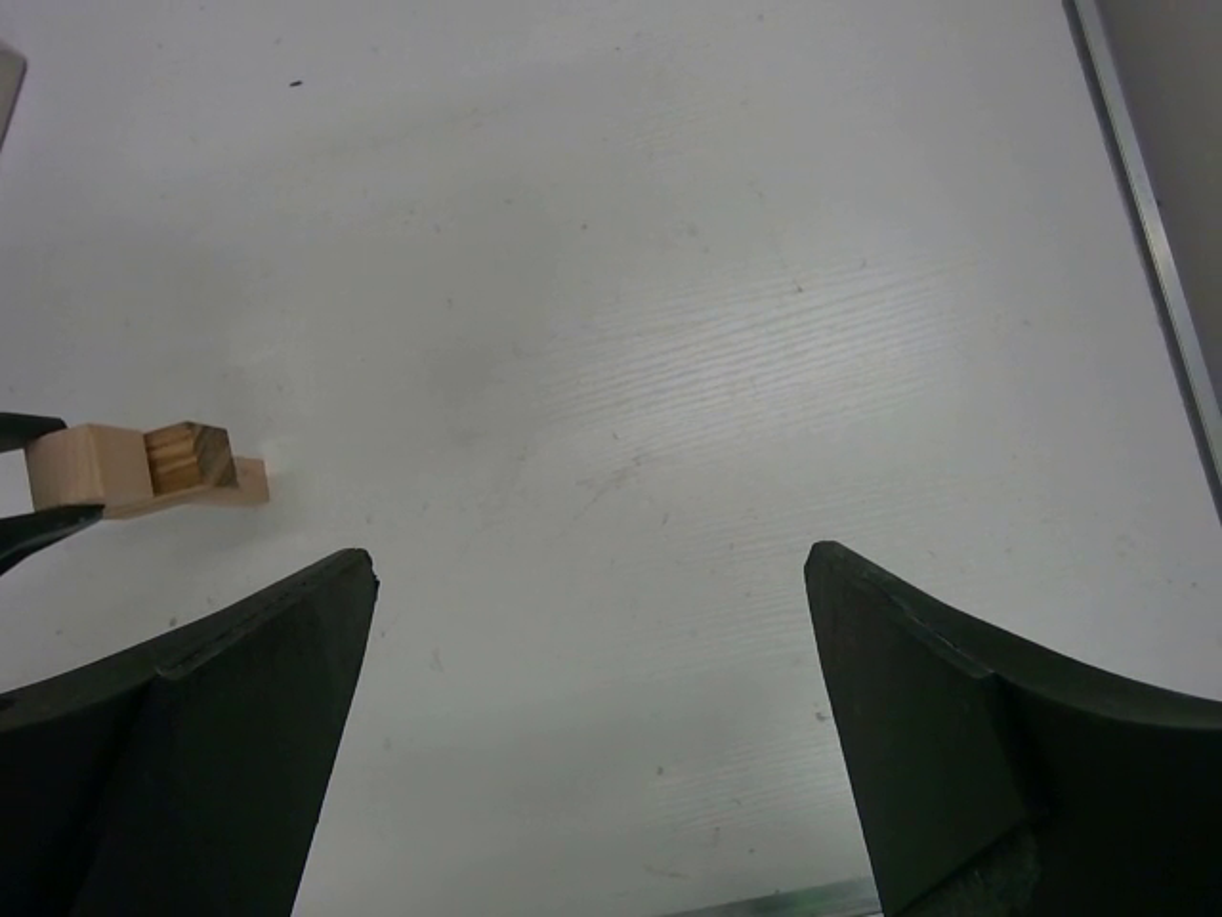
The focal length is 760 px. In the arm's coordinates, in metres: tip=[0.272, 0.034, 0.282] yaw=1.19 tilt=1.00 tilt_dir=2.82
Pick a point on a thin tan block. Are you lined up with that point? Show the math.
Thin tan block: pixel (90, 463)
Going straight down, the gripper lands at: (653, 560)
Gap right in the picture ≈ -0.213 m
Gap up in the picture ≈ 0.040 m
Picture right, in the arm's axes = (cos(yaw), sin(yaw)) = (cos(1.19), sin(1.19)) = (0.372, 0.928)
Picture up, in the arm's axes = (-sin(yaw), cos(yaw)) = (-0.928, 0.372)
Move = gap right * picture right + gap up * picture up = -0.213 * (0.372, 0.928) + 0.040 * (-0.928, 0.372) = (-0.116, -0.183) m
New position = tip + move = (0.272, 0.034) + (-0.116, -0.183) = (0.156, -0.149) m
Length of the move = sqrt((-0.116)^2 + (-0.183)^2) = 0.217 m
Lined up (within 0.02 m)? 0.217 >= 0.02, so no
